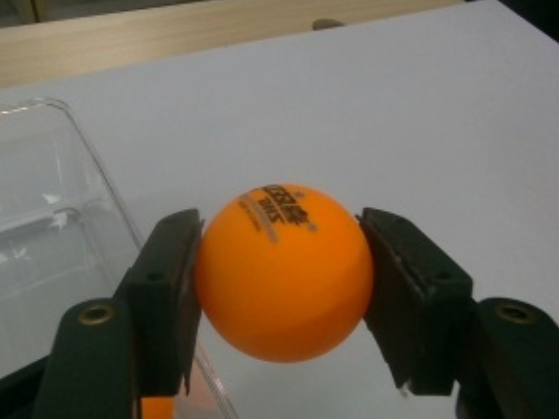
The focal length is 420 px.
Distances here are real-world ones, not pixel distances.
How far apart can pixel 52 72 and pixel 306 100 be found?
0.20 m

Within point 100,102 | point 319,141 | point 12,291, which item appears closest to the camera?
point 12,291

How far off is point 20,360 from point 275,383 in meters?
0.12

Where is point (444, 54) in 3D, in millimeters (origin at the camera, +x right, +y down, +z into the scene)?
(166, -157, 442)

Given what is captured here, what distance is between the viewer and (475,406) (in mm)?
67

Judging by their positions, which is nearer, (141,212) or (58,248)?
(58,248)

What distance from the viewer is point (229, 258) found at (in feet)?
0.23

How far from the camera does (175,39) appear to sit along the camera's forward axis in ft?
1.25

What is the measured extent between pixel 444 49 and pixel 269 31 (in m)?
0.18

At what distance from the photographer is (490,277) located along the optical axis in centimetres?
28.0

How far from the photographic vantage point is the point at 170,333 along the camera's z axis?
0.07m

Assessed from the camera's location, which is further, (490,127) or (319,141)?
(490,127)

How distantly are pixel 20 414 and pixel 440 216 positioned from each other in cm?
28.6

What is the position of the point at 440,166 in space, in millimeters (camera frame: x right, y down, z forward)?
(123, -33, 335)

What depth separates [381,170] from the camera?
314mm

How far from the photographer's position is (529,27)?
1.732 feet

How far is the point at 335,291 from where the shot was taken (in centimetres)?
7.1

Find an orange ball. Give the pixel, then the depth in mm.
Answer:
(281, 271), 68 mm
